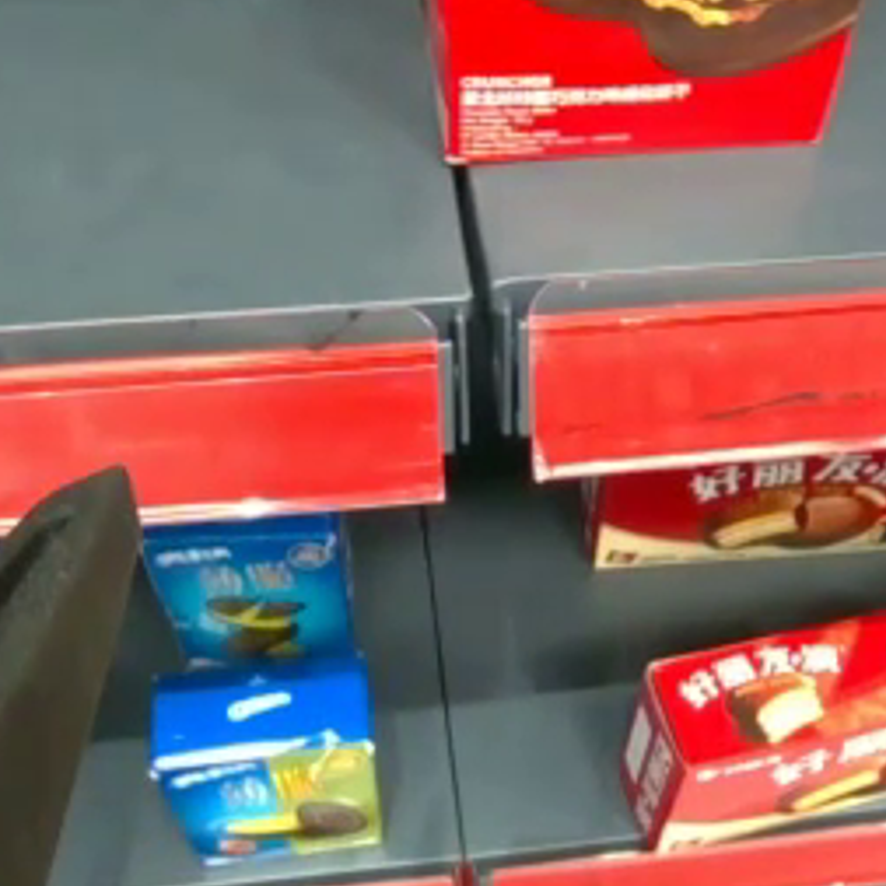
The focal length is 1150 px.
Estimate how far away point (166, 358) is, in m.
0.262
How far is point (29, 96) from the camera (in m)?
0.304
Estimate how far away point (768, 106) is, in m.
0.285
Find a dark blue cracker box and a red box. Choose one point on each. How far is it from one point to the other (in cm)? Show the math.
Dark blue cracker box: pixel (264, 744), depth ≈ 52.9 cm
Red box: pixel (642, 33), depth ≈ 26.5 cm
Gap in the image plane ≈ 25.5 cm
Depth gap = 52.9 - 26.5 = 26.4 cm
Straight-line distance = √(gap in the image plane² + depth gap²) = √(25.5² + 26.4²) = 36.7 cm
